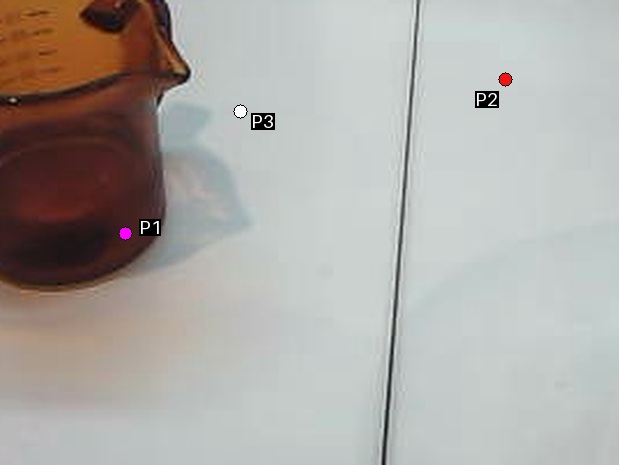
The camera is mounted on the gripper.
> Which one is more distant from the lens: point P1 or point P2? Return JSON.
{"value": "point P2"}
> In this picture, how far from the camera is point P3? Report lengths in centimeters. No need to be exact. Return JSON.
{"value_cm": 33}
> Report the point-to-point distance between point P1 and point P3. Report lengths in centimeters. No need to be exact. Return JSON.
{"value_cm": 7}
